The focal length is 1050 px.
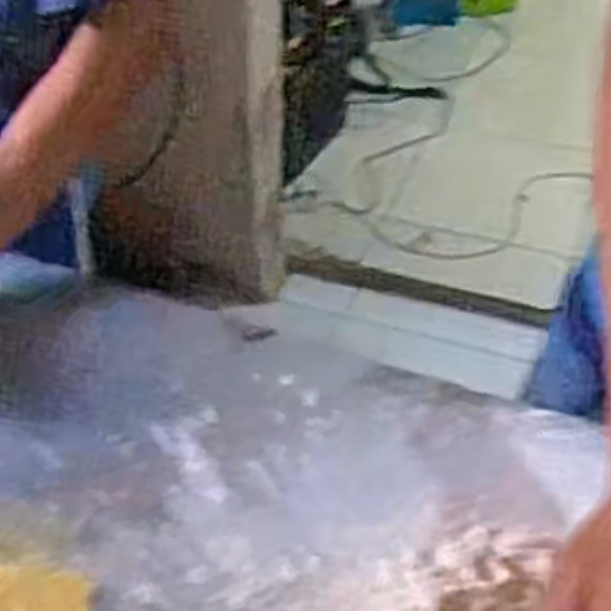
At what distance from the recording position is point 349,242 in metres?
2.319

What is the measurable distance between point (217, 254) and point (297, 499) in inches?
55.55

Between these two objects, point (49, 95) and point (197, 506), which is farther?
point (49, 95)

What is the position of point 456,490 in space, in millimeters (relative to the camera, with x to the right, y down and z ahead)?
(99, 123, 707)

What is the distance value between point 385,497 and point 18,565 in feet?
0.794

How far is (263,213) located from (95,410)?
4.668 feet

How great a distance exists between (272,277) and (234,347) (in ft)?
4.620

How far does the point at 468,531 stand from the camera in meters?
0.684

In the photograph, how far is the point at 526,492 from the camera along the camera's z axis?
704mm

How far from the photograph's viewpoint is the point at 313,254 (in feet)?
7.491

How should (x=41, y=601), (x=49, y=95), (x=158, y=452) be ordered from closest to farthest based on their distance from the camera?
(x=41, y=601) < (x=158, y=452) < (x=49, y=95)

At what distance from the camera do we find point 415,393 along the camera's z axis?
776 millimetres

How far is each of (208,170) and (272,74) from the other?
8.66 inches

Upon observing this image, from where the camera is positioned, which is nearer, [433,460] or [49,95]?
[433,460]

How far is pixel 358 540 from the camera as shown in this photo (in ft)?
2.218

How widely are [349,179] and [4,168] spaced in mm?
1798

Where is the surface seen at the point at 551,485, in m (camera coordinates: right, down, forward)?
(0.159, 0.118, 0.706)

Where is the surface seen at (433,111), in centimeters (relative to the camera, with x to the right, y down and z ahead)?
(32.9, -50.7, 283.1)

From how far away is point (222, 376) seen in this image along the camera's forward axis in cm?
77.0

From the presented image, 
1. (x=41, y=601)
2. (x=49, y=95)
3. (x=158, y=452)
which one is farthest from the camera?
(x=49, y=95)

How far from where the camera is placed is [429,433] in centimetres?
74.3

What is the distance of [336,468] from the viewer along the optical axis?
71.4 centimetres
